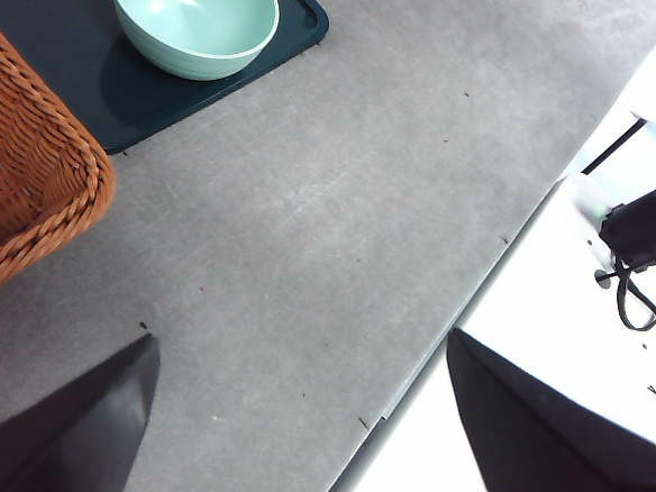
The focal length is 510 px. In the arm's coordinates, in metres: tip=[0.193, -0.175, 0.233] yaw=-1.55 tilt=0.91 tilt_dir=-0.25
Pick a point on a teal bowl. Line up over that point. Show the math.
Teal bowl: at (193, 10)
Spot straight below the gripper: (192, 444)
Error right in the picture ≈ -0.035 m
Error up in the picture ≈ 0.331 m
Picture right, in the arm's axes = (cos(yaw), sin(yaw)) = (cos(-1.55), sin(-1.55)) = (0.021, -1.000)
Picture up, in the arm's axes = (-sin(yaw), cos(yaw)) = (1.000, 0.021)
Move = error right × picture right + error up × picture up = -0.035 × (0.021, -1.000) + 0.331 × (1.000, 0.021) = (0.330, 0.042) m
New position = tip + move = (0.193, -0.175) + (0.330, 0.042) = (0.523, -0.133) m
Length of the move = √(0.330² + 0.042²) = 0.333 m
Lined up already (within 0.02 m)? 0.333 ≥ 0.02, so no
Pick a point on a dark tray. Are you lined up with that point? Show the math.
Dark tray: at (62, 20)
Spot straight below the gripper: (192, 444)
Error right in the picture ≈ -0.127 m
Error up in the picture ≈ 0.286 m
Picture right, in the arm's axes = (cos(yaw), sin(yaw)) = (cos(-1.55), sin(-1.55)) = (0.021, -1.000)
Picture up, in the arm's axes = (-sin(yaw), cos(yaw)) = (1.000, 0.021)
Move = error right × picture right + error up × picture up = -0.127 × (0.021, -1.000) + 0.286 × (1.000, 0.021) = (0.283, 0.133) m
New position = tip + move = (0.193, -0.175) + (0.283, 0.133) = (0.476, -0.042) m
Length of the move = √(0.283² + 0.133²) = 0.313 m
Lined up (within 0.02 m)? 0.313 ≥ 0.02, so no
